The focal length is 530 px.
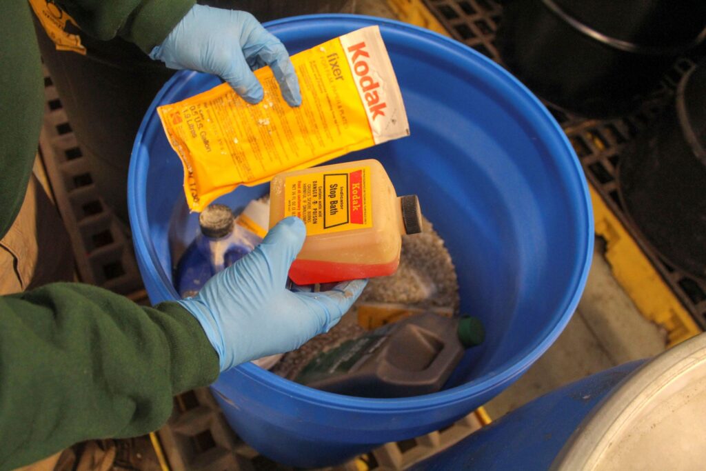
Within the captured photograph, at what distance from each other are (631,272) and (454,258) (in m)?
0.43

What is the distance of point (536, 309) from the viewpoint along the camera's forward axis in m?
0.66

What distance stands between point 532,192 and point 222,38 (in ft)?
1.42

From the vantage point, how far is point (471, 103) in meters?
0.72

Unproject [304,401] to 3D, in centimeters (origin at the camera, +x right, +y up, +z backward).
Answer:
(-5, -15, -49)

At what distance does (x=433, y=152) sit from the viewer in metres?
0.81

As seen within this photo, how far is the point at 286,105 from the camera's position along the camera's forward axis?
647 millimetres

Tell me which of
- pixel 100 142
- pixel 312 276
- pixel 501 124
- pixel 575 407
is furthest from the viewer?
pixel 100 142

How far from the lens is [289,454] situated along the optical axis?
0.75 meters

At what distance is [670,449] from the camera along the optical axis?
0.39m

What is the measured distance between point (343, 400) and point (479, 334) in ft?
0.85

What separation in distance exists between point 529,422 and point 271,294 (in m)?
0.29

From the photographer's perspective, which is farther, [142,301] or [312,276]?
[142,301]

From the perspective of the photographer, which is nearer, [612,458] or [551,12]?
[612,458]

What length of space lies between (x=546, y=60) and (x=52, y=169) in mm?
1015

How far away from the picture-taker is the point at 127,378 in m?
0.37

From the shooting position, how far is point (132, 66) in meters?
0.68

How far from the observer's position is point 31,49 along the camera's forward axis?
1.57 feet

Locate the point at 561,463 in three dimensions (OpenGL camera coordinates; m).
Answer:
(0.14, -0.16, -0.36)

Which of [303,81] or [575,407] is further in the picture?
[303,81]

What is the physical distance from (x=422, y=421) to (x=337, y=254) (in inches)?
7.5

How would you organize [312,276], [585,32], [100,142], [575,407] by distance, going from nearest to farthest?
1. [575,407]
2. [312,276]
3. [100,142]
4. [585,32]

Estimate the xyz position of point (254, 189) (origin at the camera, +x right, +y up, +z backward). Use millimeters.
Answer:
(-160, 73, -851)
